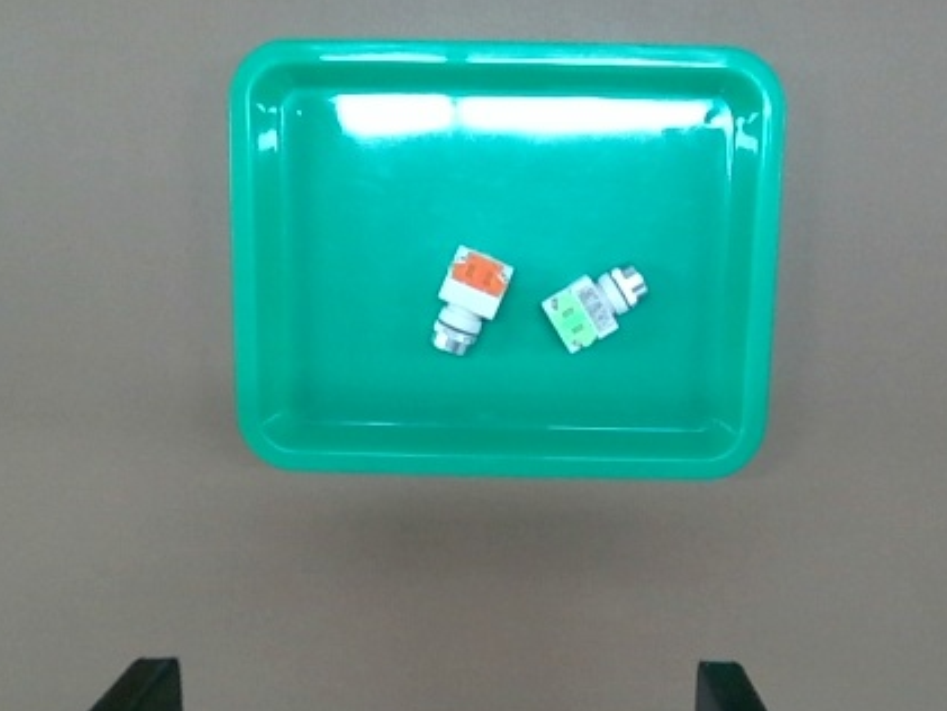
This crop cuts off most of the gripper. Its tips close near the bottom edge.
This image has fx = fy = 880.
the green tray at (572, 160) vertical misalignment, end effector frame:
5.8 in up
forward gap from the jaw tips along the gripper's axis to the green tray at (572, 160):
15.7 in
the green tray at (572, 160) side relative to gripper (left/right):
Right
